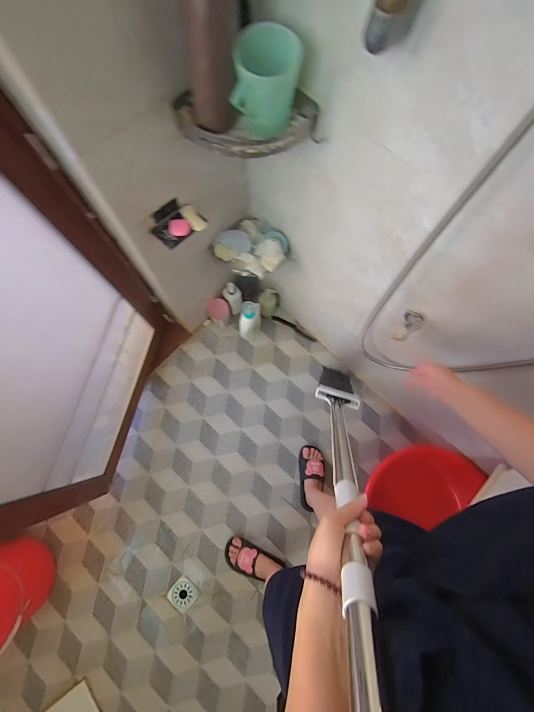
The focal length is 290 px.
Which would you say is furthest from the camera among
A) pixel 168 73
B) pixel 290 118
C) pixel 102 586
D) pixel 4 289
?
pixel 102 586

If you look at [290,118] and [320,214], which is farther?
[320,214]

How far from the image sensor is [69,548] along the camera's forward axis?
1035 millimetres

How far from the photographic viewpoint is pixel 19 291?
2.219ft

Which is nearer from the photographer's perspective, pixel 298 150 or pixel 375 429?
pixel 298 150

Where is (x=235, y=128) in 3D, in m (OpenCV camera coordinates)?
(-0.058, -0.419, 0.540)

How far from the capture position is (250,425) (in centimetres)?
116.9

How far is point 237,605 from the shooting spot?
102.8 centimetres

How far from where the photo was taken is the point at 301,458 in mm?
1129

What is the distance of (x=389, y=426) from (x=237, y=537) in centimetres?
73.8

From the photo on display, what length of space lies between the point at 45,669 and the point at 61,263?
1.280m

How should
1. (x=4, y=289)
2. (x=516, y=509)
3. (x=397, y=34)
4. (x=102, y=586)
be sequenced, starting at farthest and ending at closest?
(x=102, y=586)
(x=4, y=289)
(x=397, y=34)
(x=516, y=509)

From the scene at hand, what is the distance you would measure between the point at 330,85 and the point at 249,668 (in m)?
1.572

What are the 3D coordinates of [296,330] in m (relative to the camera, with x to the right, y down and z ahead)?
(0.126, -0.111, 1.261)

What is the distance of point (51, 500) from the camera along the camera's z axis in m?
0.760

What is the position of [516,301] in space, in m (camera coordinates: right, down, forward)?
(0.441, -0.096, 0.517)

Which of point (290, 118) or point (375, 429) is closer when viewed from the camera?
point (290, 118)

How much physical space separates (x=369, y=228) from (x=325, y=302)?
359 millimetres

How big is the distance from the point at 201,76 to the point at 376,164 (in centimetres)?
32.7

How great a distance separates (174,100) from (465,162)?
494mm

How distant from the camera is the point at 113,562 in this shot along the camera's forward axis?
1.048 m

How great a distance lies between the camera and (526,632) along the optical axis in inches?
7.26

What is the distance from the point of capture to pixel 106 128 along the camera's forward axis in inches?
19.83
